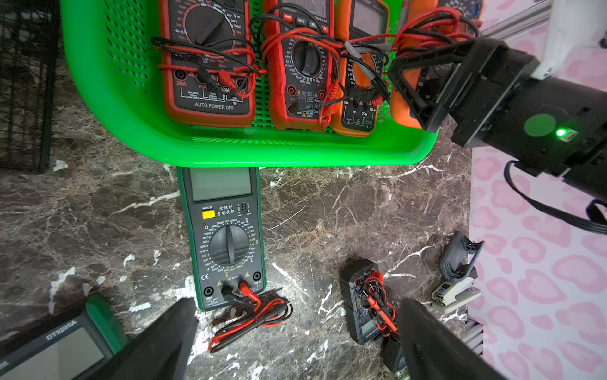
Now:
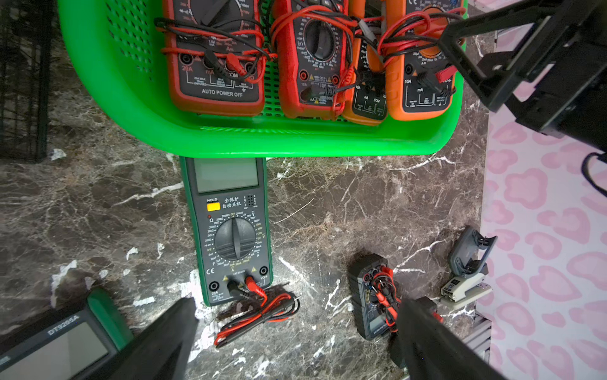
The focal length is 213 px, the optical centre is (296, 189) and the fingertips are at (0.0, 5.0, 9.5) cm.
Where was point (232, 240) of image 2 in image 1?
[226, 246]
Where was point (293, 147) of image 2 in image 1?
[281, 157]
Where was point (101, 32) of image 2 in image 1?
[101, 51]
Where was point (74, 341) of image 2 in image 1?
[71, 346]
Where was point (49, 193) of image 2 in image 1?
[50, 203]
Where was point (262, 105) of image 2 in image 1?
[253, 118]
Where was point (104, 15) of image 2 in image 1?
[104, 36]
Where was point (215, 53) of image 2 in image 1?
[208, 69]
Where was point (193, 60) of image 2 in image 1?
[187, 76]
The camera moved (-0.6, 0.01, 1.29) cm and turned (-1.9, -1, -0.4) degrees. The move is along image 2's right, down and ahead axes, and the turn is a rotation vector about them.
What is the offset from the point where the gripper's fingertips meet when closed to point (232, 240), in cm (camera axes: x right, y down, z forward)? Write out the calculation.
Match in image 1: (226, 246)
Lens distortion: small
With the camera's turn undone = (226, 246) rotated by (1.9, 1, 0.4) degrees = (230, 238)
Disparity in x = 230 - 232 = -2 px, too small to triangulate
Depth by eye ~ 23.3 cm
Right of the camera ~ -7.0 cm
Down from the camera ~ 5.2 cm
From the fingertips = (right, down, depth) - fingertips = (-7.0, 5.2, 23.3) - (0.0, 5.0, 9.5) = (-7.0, 0.2, 13.8) cm
Between the fingers? no
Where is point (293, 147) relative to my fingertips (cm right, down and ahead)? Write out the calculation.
Match in image 1: (281, 157)
Lens distortion: small
With the camera's turn undone = (281, 157) rotated by (1.9, 1, 0.4) degrees = (285, 150)
Disparity in x = 285 - 293 = -8 px, too small to triangulate
Depth by eye ~ 17.7 cm
Right of the camera ~ -0.3 cm
Down from the camera ~ -3.3 cm
From the fingertips = (right, down, depth) - fingertips = (-0.3, -3.3, 17.7) - (0.0, 5.0, 9.5) = (-0.3, -8.3, 8.2) cm
Between the fingers? no
